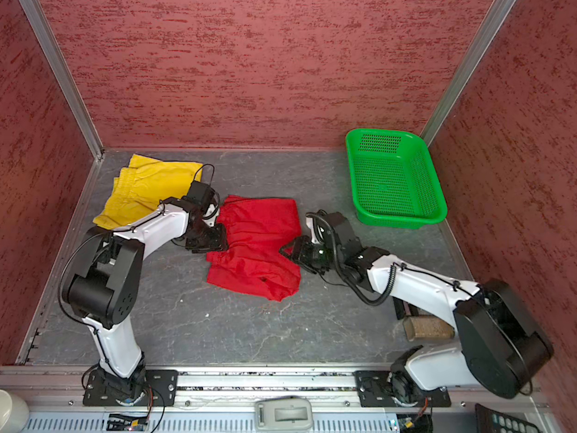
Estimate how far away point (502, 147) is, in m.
0.881
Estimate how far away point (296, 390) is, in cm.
76.4
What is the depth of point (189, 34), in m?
0.930
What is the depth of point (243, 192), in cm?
112.8
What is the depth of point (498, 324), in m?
0.444
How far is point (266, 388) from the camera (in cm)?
76.4
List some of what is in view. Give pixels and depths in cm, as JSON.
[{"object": "green plastic basket", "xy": [393, 178], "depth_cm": 115.2}, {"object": "white slotted cable duct", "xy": [32, 424], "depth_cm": 71.1}]
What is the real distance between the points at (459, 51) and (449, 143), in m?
0.287
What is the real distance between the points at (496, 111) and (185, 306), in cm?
97.9
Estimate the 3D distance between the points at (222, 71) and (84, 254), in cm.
70.0
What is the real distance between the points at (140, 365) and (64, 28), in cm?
88.2
